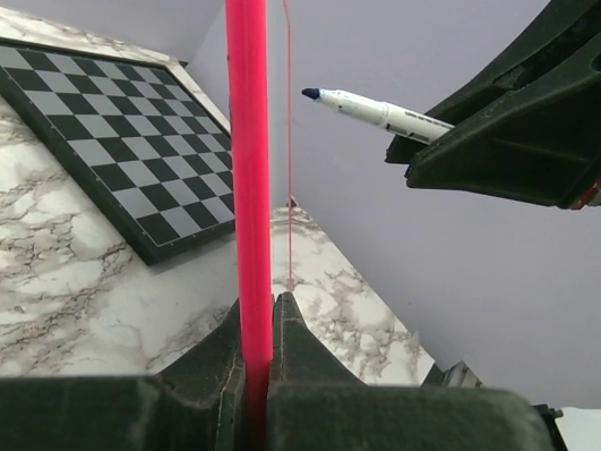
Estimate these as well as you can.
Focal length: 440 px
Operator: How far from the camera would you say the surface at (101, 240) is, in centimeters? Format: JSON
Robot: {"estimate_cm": 39.6}
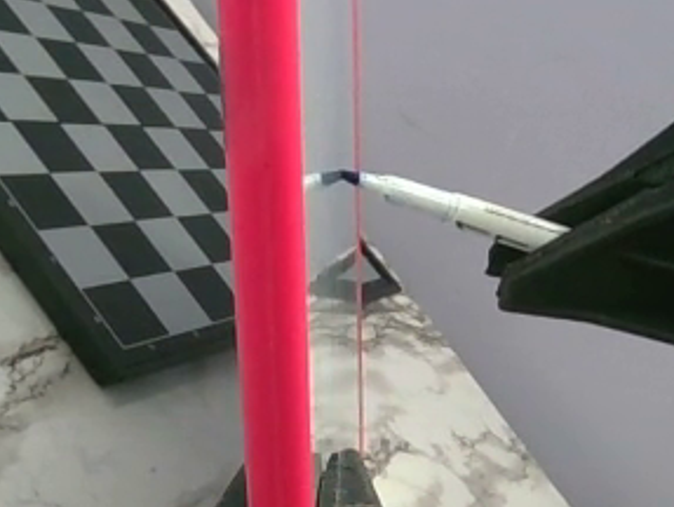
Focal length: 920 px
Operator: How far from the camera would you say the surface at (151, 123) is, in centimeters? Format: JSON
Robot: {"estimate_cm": 58.9}
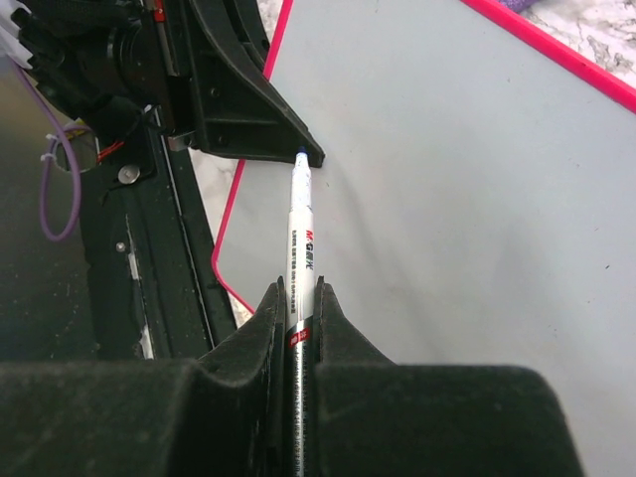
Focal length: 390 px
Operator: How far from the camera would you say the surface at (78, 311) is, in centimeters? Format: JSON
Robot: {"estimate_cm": 45.3}
